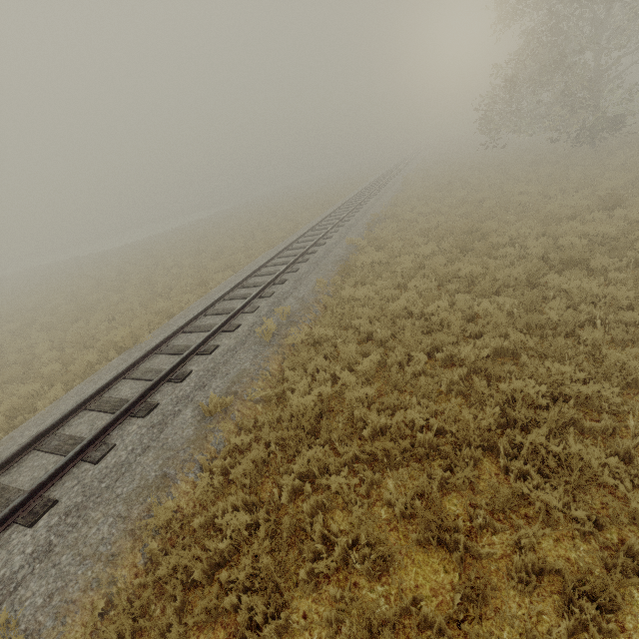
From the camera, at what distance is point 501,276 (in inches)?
329

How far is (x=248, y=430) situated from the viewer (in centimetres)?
625

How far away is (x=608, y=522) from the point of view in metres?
3.46

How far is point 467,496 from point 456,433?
80 cm

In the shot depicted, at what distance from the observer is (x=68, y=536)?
15.2 feet

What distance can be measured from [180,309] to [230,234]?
53.9 feet

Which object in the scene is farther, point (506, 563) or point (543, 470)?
point (543, 470)

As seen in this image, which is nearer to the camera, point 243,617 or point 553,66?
point 243,617

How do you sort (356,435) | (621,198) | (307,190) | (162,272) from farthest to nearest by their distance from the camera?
(307,190) > (162,272) > (621,198) > (356,435)

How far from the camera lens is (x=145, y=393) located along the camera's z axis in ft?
22.9

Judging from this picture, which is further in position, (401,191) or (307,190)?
(307,190)

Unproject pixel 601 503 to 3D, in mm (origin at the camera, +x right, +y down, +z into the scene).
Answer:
(3416, 2231, 3869)

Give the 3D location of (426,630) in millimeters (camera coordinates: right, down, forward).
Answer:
(1098, 3183, 3270)

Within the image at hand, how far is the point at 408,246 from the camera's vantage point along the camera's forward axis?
509 inches

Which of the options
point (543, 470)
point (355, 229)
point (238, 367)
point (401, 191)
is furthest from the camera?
point (401, 191)

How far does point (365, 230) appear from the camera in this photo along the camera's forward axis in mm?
16500

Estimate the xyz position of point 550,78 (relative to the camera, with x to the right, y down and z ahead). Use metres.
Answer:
(12.98, -13.54, 17.94)

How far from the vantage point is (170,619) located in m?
3.63

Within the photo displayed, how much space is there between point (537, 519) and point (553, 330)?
4.54 metres

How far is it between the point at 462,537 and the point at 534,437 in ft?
5.48

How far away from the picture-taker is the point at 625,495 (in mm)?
3881
